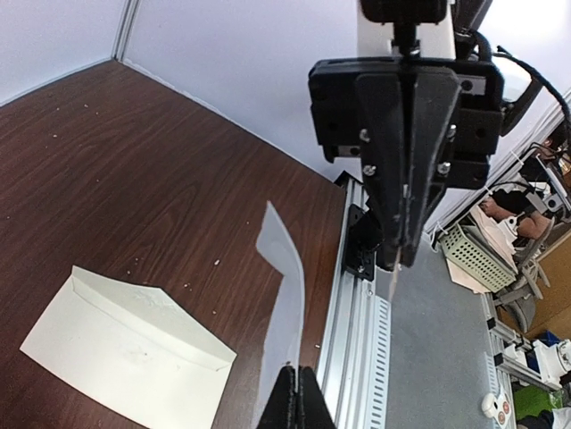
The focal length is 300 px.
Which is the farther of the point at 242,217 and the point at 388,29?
the point at 242,217

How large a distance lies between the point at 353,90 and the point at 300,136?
59.9cm

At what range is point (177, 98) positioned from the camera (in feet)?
2.043

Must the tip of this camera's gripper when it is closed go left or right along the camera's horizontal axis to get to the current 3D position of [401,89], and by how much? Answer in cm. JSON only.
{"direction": "right", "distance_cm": 4.4}

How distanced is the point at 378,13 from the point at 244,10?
2.030 feet

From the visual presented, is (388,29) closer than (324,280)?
Yes

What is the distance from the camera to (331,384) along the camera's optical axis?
367mm

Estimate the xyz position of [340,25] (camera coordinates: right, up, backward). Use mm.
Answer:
(100, 417, -536)

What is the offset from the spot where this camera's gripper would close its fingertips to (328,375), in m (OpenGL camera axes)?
(0.048, -0.155, -0.281)

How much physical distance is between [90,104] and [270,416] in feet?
2.079

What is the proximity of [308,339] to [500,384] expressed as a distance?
0.542m

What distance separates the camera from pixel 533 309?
1751 mm

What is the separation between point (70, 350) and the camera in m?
0.236

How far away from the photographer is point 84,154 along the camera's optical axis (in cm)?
39.8

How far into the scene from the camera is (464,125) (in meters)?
0.130

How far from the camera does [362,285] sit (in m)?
0.524

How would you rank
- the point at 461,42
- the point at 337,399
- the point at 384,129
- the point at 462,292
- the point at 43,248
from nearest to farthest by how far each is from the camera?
the point at 384,129, the point at 461,42, the point at 43,248, the point at 337,399, the point at 462,292

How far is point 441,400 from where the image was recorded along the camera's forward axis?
0.429m

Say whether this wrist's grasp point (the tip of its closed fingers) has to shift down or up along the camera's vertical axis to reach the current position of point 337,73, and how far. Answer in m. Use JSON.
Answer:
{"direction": "up", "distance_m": 0.122}

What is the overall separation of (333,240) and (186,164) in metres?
0.305

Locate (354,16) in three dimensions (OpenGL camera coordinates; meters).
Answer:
(0.128, 0.430, -0.516)

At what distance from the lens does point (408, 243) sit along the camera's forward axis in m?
0.091

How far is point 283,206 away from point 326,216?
101 mm

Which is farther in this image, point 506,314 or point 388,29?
point 506,314

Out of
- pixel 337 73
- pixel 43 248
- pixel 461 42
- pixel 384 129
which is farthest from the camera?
pixel 43 248

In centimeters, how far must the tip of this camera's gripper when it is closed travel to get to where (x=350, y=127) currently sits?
12.5

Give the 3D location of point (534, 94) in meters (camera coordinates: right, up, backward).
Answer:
(0.357, 0.191, -0.316)
